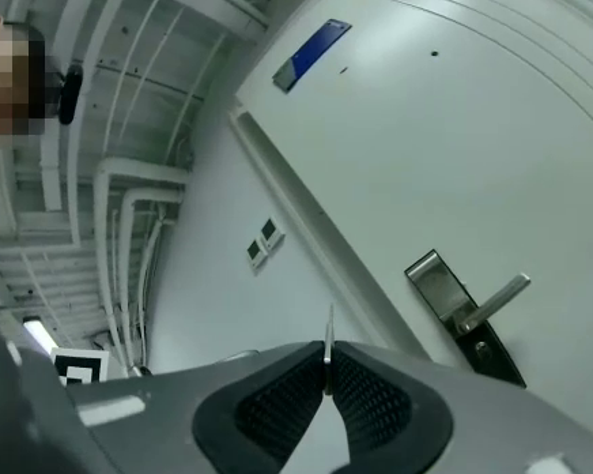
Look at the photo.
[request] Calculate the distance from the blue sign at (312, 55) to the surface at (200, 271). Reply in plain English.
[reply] It comes to 1030 mm.
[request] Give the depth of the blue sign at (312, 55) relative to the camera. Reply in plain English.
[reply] The depth is 487 mm.
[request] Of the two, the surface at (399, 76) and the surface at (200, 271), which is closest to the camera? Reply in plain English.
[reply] I'd say the surface at (399, 76).
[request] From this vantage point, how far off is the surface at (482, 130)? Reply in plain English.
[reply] The surface at (482, 130) sits about 252 mm away.
